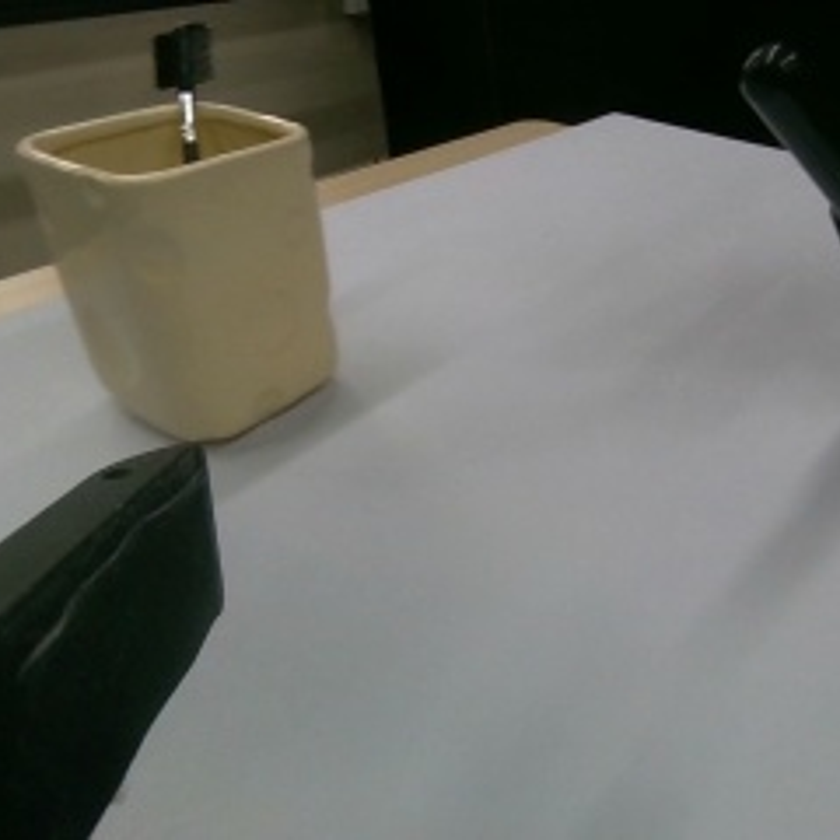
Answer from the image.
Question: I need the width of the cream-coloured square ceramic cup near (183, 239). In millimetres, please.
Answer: 96 mm

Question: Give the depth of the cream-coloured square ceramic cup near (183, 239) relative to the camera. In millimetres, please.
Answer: 247 mm

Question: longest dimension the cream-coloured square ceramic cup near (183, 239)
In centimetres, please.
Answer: 13.4 cm

